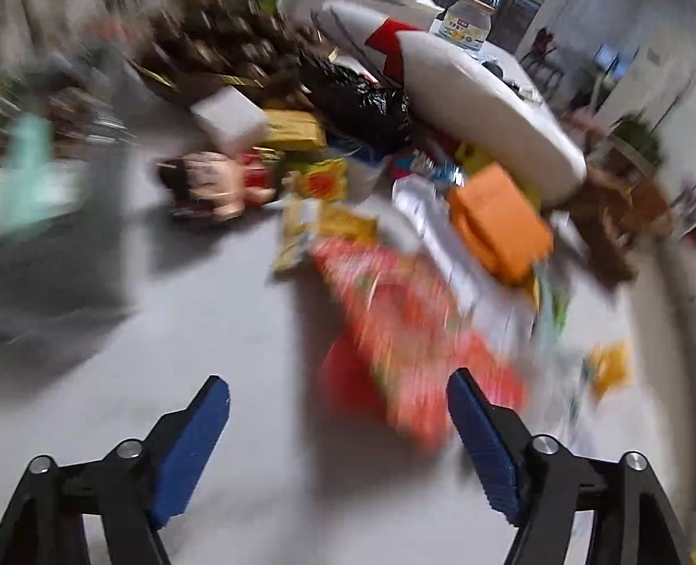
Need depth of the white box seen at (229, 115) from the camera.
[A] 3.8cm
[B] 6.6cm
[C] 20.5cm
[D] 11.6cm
[C] 20.5cm
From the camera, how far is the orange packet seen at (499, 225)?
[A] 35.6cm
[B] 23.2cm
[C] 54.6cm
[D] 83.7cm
[B] 23.2cm
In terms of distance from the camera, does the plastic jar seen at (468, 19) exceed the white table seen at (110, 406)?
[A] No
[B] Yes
[B] Yes
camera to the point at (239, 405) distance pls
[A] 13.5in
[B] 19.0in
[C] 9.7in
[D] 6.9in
[D] 6.9in
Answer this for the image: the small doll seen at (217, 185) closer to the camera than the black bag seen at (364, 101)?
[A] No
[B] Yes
[B] Yes
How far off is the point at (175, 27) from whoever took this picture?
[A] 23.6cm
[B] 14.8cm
[A] 23.6cm
